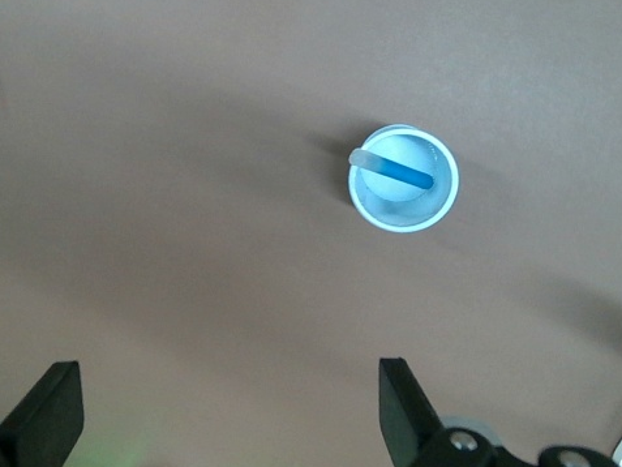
<question>how far in front of the tool tip is the cup located at column 427, row 205, along the approach
A: 302 millimeters
B: 146 millimeters</question>
<answer>A</answer>
<question>Operator here: in the gripper camera, should I jog up or down to aim at the marker located at column 391, row 168?
A: down
B: up</question>
<answer>B</answer>
<question>I'd like to know the vertical offset, gripper frame, from my fingers' line to the cup located at column 427, row 205. Answer in mm. A rough figure will do.</question>
<answer>Up: 4 millimeters.</answer>
<question>Exercise: find the lateral displacement from the fingertips to the cup located at column 427, row 205.
A: right: 164 millimeters
B: left: 164 millimeters</question>
<answer>A</answer>
<question>Lateral offset direction of the marker located at column 391, row 168 relative to the TCP: left or right?
A: right
B: left</question>
<answer>A</answer>
